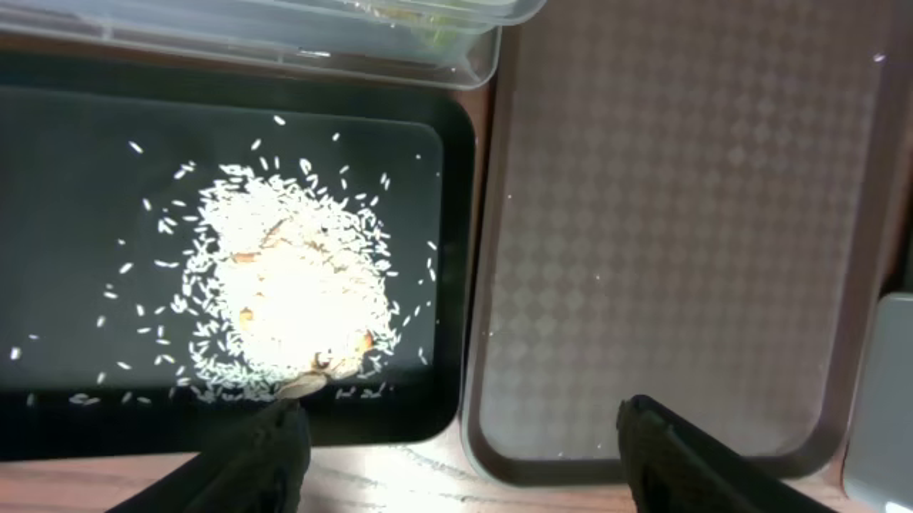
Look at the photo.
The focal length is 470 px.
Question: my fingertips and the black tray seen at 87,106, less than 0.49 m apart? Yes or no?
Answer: Yes.

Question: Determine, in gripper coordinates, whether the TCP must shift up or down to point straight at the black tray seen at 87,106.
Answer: Up.

